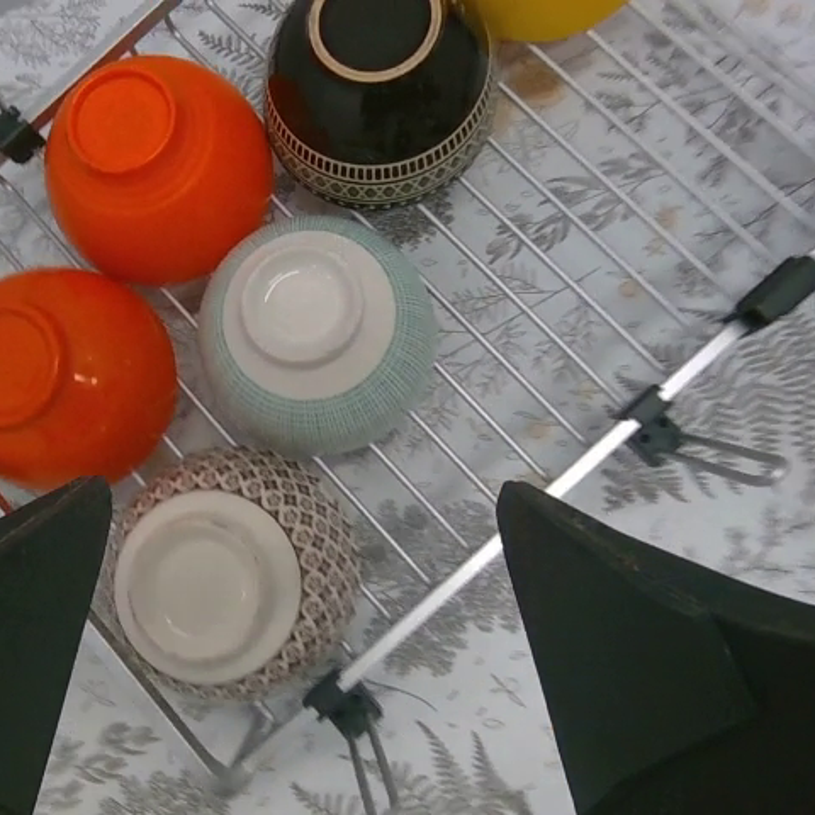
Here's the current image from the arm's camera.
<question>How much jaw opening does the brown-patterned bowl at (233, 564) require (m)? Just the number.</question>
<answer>0.102</answer>
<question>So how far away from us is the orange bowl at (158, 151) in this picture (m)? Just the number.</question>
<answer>0.274</answer>
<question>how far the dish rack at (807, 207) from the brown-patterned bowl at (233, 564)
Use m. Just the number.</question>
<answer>0.337</answer>
